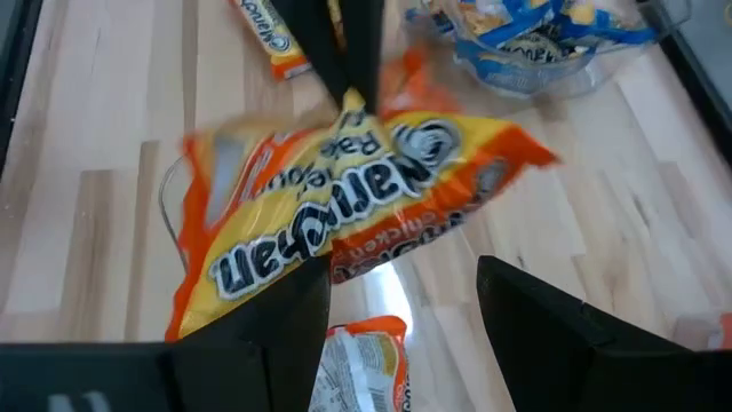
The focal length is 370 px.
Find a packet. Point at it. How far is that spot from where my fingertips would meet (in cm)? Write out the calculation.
Where the fingertips would meet: at (407, 269), depth ≈ 10.9 cm
Packet: at (351, 189), depth ≈ 10.8 cm
Ahead = object depth - fingertip depth = 10.8 - 10.9 = -0.1 cm
Right of the fingertips ≈ -1.6 cm
Down from the fingertips ≈ -2.3 cm
Total distance = √(ahead² + right² + down²) = √((-0.1)² + (-1.6)² + (-2.3)²) = 2.8 cm
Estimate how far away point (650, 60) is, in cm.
49.2
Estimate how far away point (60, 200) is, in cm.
30.0
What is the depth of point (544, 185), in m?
0.38
